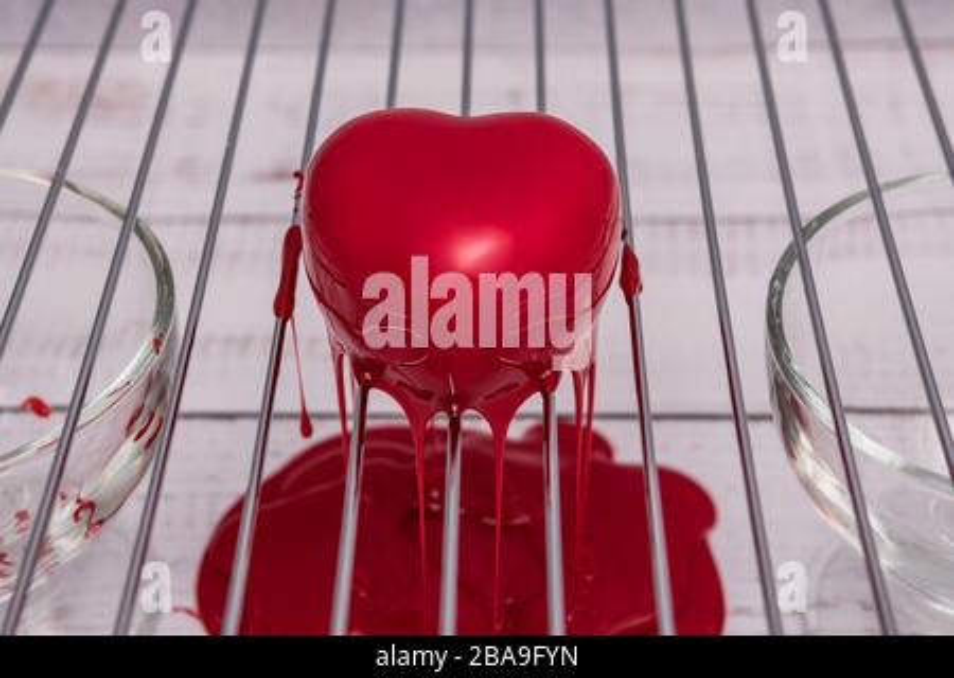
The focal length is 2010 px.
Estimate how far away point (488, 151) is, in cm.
48.4
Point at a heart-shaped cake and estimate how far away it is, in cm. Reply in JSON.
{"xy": [461, 253], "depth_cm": 46.6}
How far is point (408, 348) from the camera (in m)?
0.477
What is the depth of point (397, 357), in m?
0.480
